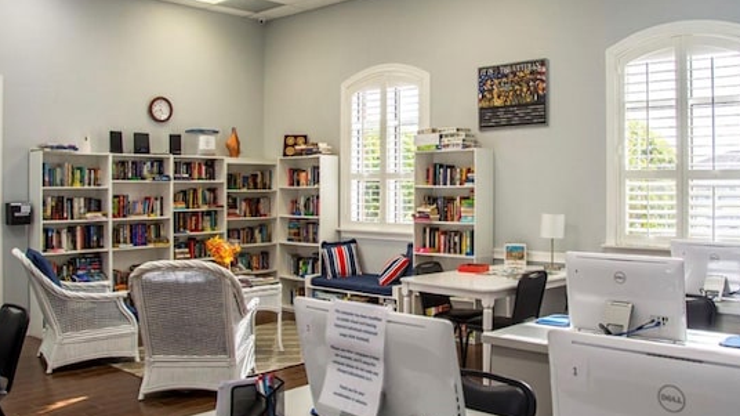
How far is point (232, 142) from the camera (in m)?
8.523
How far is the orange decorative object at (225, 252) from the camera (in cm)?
627.0
